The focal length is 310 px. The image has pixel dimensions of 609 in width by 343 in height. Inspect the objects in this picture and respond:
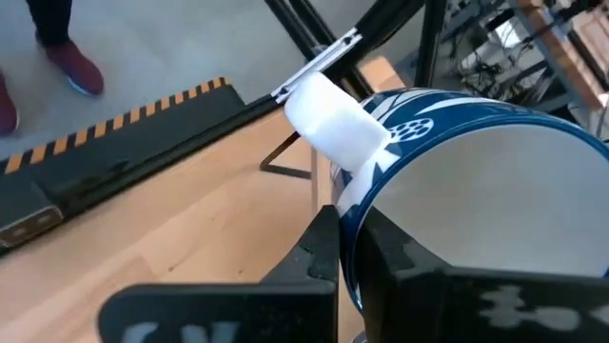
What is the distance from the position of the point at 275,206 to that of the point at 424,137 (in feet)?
1.11

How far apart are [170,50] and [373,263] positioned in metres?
1.41

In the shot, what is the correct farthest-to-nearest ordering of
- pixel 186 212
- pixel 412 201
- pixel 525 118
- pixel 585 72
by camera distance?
pixel 585 72 > pixel 186 212 > pixel 412 201 > pixel 525 118

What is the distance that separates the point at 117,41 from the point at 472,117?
139.8 centimetres

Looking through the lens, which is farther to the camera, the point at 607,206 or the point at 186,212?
the point at 186,212

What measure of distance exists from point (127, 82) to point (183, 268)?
1038 millimetres

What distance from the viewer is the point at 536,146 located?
0.326ft

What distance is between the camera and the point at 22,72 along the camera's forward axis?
0.98m

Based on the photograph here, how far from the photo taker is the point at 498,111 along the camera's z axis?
8.5cm

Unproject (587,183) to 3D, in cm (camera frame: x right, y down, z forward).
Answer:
(9.3, 0.4, 10.0)

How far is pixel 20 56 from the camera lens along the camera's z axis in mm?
989

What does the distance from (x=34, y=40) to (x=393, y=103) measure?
1368 mm

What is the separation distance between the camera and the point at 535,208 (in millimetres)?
110

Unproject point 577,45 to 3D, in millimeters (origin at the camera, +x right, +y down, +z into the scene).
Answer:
(1086, -502, 1210)

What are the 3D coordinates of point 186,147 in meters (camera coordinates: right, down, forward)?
(-0.142, -0.030, 0.373)

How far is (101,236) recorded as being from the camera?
1.012 feet

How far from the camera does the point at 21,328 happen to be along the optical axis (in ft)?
0.86

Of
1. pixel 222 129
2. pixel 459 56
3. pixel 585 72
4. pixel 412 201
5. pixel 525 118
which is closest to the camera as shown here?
pixel 525 118

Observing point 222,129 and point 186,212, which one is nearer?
point 186,212

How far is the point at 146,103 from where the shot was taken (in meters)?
1.13

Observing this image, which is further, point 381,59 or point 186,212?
point 381,59

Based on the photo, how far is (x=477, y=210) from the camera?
0.377 feet

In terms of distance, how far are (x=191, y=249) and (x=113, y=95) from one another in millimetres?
989
